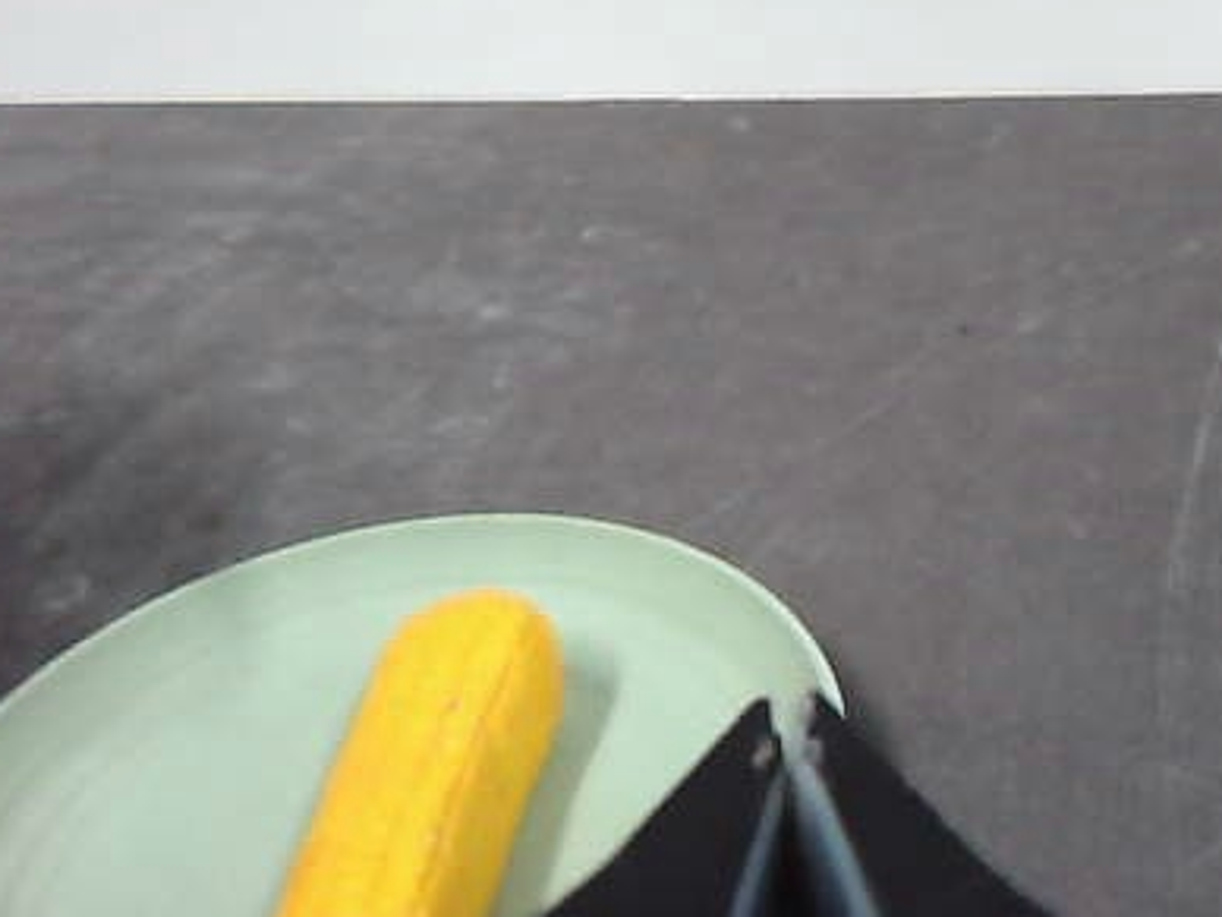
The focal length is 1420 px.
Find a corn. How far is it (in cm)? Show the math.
Pixel: (423, 795)
Edges: (328, 775), (513, 848)
Apparent size = √((513 - 328)² + (848 - 775)²) = 199 px
Actual size ≈ 4.1 cm
Distance from the camera = focal length · actual size / apparent size = 1420 · 4.1 / 199 = 29.3 cm
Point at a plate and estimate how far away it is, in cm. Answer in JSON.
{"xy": [108, 811], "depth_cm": 32.9}
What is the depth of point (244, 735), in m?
0.350
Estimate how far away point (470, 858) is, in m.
0.281
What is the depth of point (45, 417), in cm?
51.4
